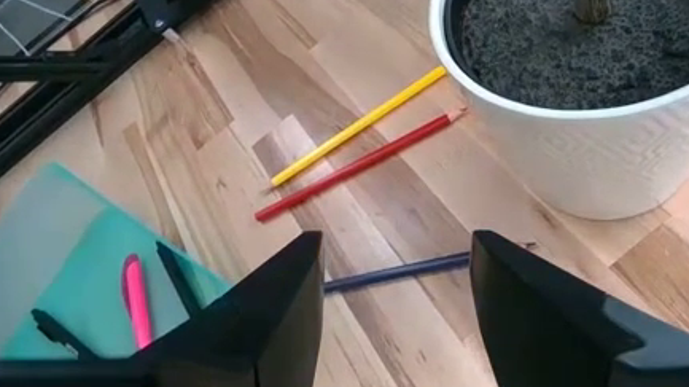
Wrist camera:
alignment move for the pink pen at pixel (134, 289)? left: 0.180 metres, then down: 0.173 metres
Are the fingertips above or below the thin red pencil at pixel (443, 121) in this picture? below
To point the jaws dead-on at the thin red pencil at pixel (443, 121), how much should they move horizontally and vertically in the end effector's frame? right: 0.051 metres, then down: 0.044 metres
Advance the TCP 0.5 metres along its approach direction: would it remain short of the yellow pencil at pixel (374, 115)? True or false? false
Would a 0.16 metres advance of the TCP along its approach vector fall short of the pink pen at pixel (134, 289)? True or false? true
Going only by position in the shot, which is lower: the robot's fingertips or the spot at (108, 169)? the robot's fingertips
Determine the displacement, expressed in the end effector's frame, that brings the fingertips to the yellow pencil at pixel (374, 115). right: 0.004 metres, then down: 0.047 metres, then forward: 0.282 metres
